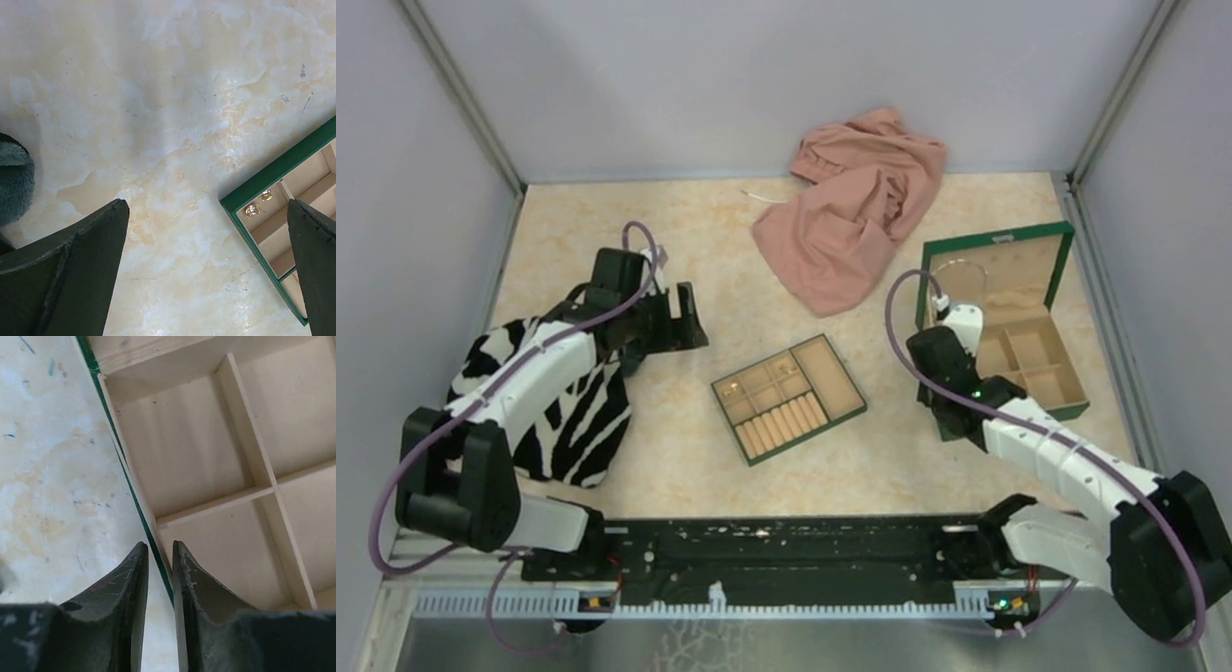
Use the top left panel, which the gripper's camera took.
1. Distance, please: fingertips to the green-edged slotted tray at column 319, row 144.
137 millimetres
